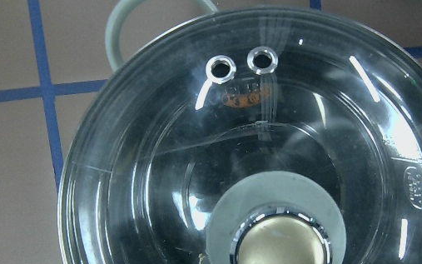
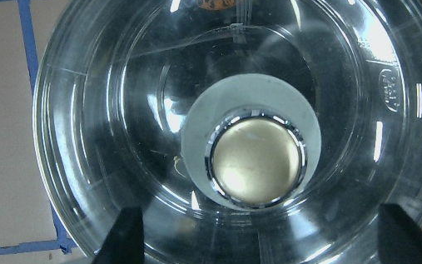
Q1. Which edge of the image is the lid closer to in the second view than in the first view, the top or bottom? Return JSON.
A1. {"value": "top"}

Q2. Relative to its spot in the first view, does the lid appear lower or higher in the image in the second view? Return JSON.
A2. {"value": "higher"}

